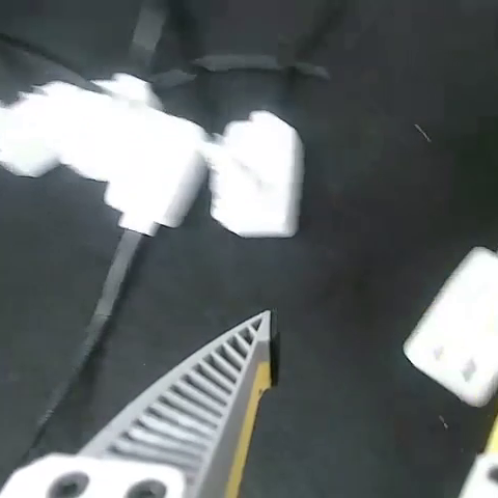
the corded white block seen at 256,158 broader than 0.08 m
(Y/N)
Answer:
N
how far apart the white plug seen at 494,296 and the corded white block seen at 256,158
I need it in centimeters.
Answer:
10.5 cm
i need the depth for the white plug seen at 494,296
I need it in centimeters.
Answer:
17.5 cm
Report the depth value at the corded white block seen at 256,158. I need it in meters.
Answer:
0.189 m
